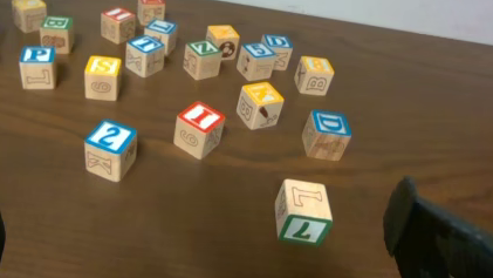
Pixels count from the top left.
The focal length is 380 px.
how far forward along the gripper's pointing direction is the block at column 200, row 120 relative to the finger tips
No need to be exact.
20 cm.
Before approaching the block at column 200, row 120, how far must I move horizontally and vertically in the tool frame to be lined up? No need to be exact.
1 cm to the right and 8 cm down.
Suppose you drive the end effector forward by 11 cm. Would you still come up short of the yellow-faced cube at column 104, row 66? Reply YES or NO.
YES.
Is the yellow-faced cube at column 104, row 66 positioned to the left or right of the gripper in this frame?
Left.
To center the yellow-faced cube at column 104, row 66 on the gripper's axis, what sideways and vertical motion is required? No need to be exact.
8 cm to the left and 5 cm down.
